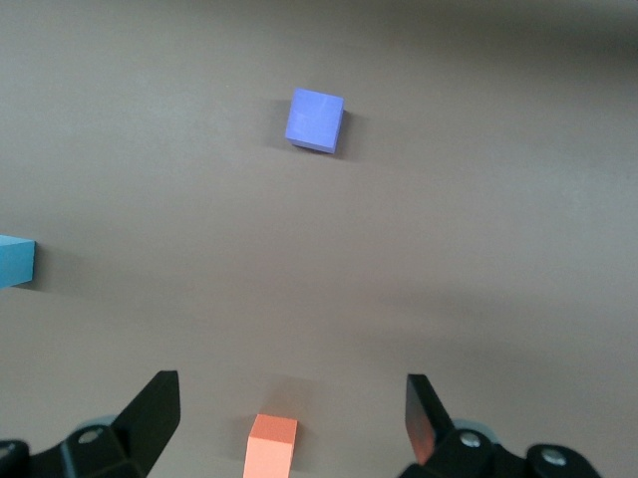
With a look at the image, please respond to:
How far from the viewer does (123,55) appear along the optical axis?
1.706 ft

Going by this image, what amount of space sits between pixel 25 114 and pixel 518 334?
2.477 feet

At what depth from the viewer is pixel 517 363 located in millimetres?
538

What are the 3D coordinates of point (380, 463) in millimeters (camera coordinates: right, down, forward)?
(87, 329, 564)

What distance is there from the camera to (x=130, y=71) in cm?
52.2

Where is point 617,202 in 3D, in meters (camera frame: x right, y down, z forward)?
(0.394, -0.051, 0.509)

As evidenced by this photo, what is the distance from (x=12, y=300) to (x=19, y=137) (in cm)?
23.7

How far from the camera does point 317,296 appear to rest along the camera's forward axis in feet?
1.78

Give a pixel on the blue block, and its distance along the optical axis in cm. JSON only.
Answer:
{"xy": [17, 261], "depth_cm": 53.0}

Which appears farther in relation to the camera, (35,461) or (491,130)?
(491,130)

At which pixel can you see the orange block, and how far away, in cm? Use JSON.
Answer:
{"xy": [271, 444], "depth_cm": 51.1}

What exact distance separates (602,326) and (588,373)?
0.231 ft

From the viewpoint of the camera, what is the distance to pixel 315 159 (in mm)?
522

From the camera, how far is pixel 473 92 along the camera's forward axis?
1.650ft

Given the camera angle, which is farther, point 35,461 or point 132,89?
point 132,89

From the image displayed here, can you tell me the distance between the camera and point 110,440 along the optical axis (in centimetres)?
10.7

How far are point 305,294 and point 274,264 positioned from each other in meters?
0.06

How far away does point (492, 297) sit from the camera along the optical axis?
1.739 ft
